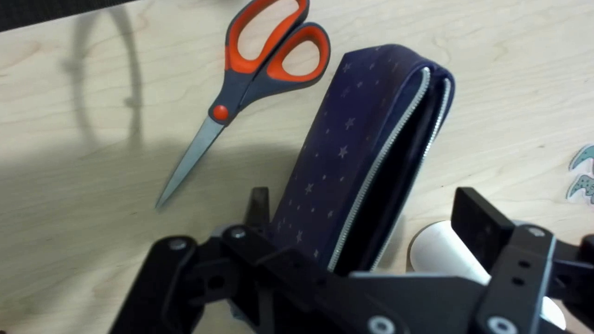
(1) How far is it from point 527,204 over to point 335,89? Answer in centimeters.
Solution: About 21.9 centimeters apart.
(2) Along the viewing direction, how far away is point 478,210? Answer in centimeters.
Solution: The camera is 13.8 centimeters from point 478,210.
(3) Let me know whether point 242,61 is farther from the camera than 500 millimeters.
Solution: No
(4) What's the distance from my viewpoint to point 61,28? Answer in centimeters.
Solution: Looks like 24.9 centimeters.
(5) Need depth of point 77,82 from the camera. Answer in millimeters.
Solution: That's 261 millimeters.
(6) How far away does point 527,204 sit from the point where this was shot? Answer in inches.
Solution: Its depth is about 12.5 inches.
